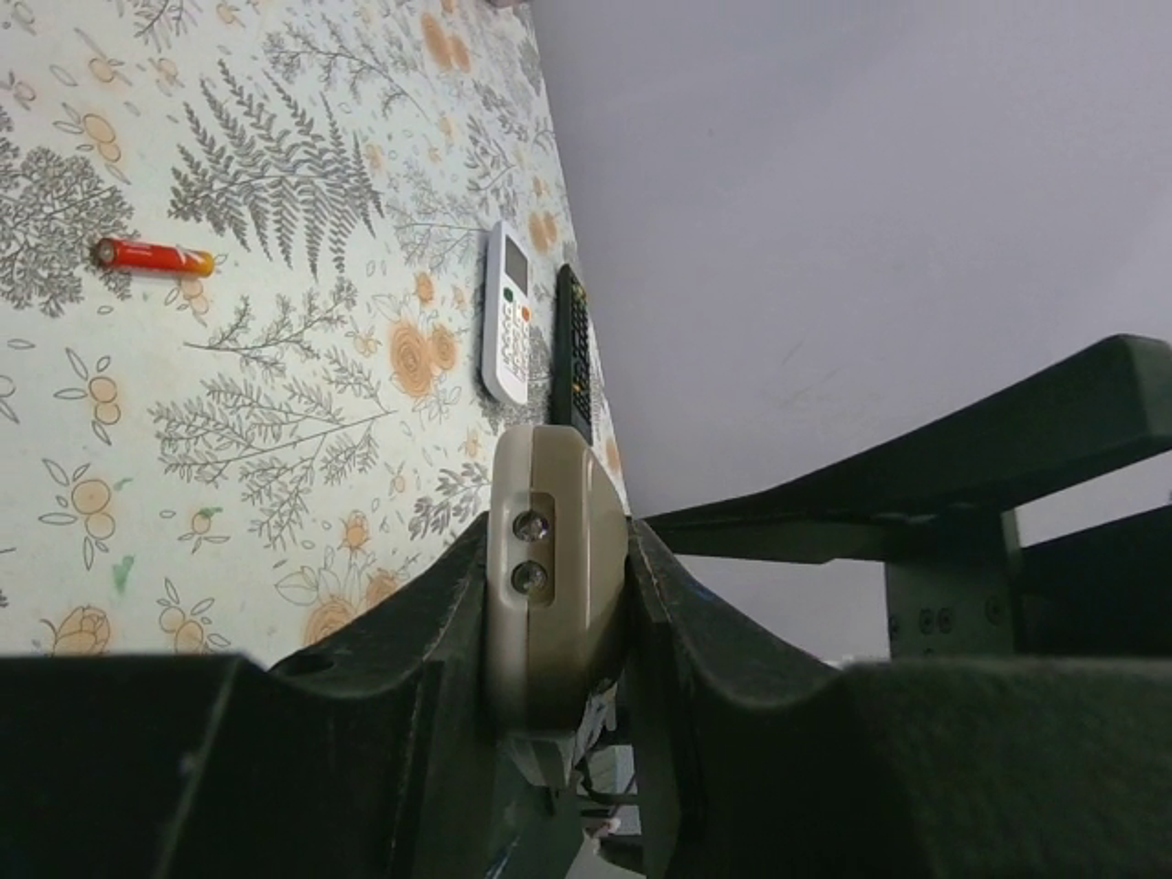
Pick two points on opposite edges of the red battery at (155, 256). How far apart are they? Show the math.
Real span ~ 4.2 cm
Edge pixels: (94, 251), (212, 262)
Span in pixels = sqrt((212 - 94)**2 + (262 - 251)**2) = 119 px
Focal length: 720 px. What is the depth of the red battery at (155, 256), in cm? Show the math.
Distance = focal length * real span / span in pixels = 720 * 4.2 / 119 = 25.4 cm
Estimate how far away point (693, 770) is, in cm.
5.8
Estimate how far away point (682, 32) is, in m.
0.746
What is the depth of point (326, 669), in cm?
7.3
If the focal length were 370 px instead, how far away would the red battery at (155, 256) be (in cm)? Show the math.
Distance = focal length * real span / span in pixels = 370 * 4.2 / 119 = 13.1 cm
